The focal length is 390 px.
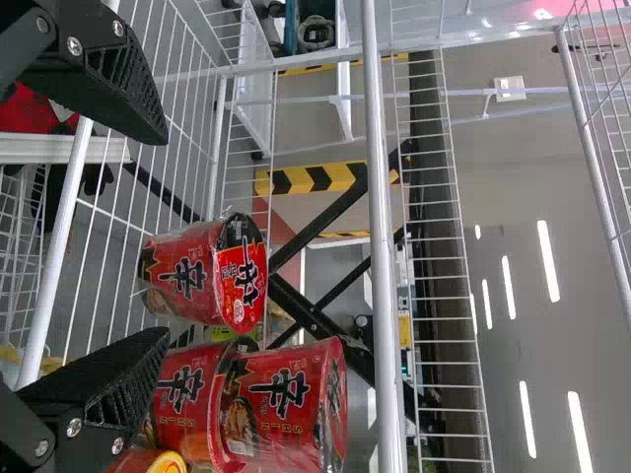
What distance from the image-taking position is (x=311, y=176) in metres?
1.743
